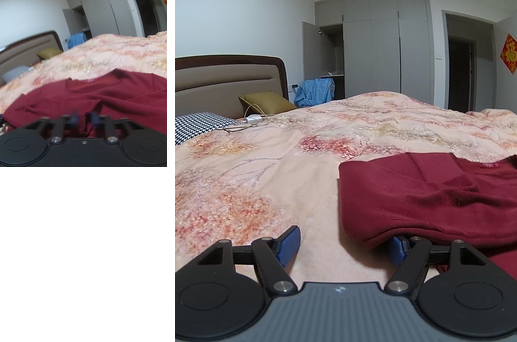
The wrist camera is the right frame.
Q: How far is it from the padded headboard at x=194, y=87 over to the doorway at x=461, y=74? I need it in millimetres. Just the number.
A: 4441
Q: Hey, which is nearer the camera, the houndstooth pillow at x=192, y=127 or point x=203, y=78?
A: houndstooth pillow at x=192, y=127
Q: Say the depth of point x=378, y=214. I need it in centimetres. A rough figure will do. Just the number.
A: 14
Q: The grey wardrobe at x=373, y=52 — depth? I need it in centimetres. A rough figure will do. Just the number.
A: 244
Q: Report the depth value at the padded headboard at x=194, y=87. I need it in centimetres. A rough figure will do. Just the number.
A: 94
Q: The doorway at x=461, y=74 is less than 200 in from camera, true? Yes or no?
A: yes
